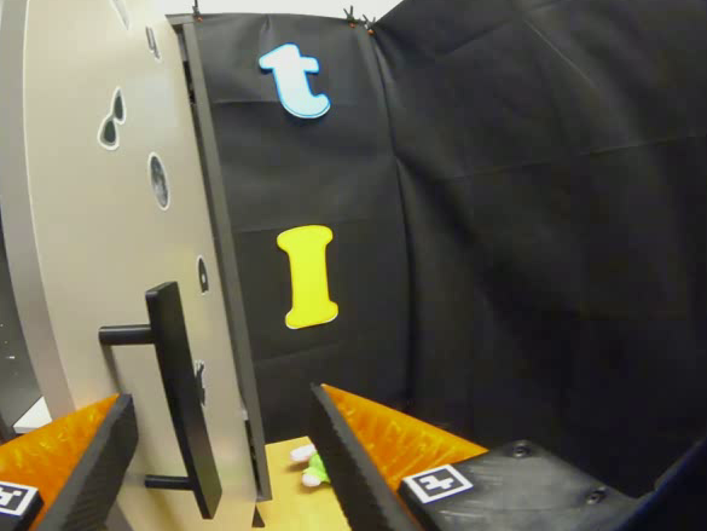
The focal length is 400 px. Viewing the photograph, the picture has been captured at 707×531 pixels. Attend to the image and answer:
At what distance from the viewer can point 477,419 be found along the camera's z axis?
41.89 inches

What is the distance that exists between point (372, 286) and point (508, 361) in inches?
18.56

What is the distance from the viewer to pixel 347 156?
110.2 centimetres

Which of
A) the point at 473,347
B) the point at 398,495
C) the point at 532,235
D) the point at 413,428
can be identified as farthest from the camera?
the point at 473,347

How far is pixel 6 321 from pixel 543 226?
103.8cm

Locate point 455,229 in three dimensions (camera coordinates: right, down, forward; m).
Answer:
(0.283, -0.104, 1.062)

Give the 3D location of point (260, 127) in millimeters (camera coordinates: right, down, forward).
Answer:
(-231, -420, 975)

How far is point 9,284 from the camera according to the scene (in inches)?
16.94

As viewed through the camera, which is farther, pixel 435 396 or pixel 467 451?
pixel 435 396

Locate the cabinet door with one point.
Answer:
[106, 263]

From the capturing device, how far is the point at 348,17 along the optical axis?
1.09m

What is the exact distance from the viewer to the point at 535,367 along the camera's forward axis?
0.89 meters

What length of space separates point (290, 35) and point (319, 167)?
19.14 inches

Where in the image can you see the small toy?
[313,469]

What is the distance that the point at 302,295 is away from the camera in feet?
3.52

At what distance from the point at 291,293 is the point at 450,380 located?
0.58 meters

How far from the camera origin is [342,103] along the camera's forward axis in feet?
3.57

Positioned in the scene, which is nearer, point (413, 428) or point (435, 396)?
point (413, 428)

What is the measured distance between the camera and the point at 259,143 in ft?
3.21
